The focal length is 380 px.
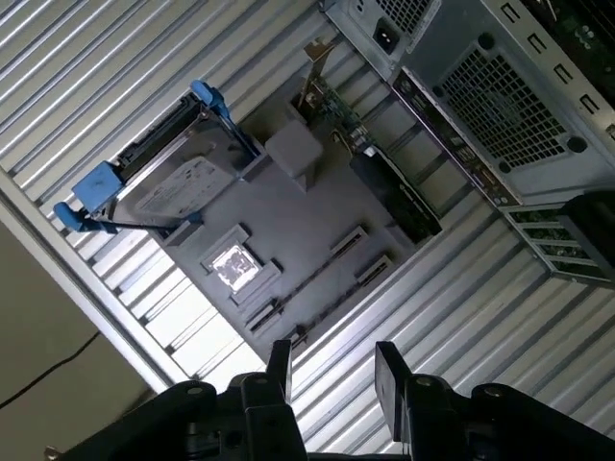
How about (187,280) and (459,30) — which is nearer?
(459,30)

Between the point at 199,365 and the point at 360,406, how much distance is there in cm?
16.9

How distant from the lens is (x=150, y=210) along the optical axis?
10.94 inches

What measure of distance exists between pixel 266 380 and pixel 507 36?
21.9cm

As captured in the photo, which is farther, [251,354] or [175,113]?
[251,354]

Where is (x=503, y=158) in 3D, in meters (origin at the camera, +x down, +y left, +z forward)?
(-0.060, -0.155, 0.301)

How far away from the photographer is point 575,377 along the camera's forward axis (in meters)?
0.382

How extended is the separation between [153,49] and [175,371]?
0.324m

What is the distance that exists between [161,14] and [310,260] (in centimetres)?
28.6

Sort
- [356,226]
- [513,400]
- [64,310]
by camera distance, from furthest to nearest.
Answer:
[64,310], [356,226], [513,400]

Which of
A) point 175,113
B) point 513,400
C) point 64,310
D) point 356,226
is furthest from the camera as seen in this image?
point 64,310

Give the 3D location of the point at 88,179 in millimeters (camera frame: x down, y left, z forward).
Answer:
(-32, 128, 220)

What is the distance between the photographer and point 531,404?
3.87 inches

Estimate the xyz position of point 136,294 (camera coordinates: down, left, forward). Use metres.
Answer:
(0.060, 0.173, 0.381)

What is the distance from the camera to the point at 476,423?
0.342 feet

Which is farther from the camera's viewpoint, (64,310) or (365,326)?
(64,310)

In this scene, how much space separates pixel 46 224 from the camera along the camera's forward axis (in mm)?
379

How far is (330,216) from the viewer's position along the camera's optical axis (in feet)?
1.215

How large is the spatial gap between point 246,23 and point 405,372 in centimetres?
36.9

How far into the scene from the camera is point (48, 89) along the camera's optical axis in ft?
1.237

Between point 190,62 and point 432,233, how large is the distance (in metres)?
0.285

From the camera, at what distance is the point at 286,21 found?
37.4 centimetres

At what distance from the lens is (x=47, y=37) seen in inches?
14.76
